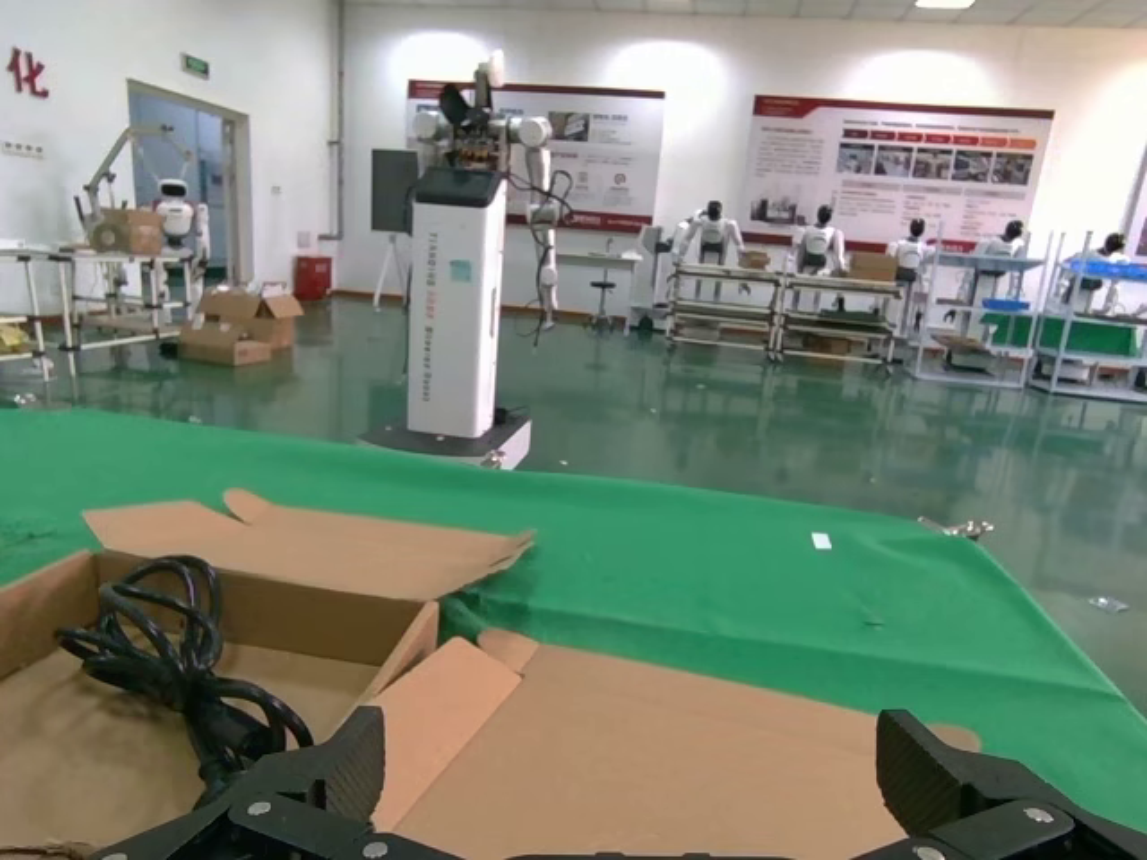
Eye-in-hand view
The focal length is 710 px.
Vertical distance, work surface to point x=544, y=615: 0.00 meters
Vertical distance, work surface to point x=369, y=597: 0.05 meters
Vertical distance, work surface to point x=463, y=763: 0.02 meters
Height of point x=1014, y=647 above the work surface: 0.00 meters
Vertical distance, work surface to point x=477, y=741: 0.02 meters
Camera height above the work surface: 0.28 meters
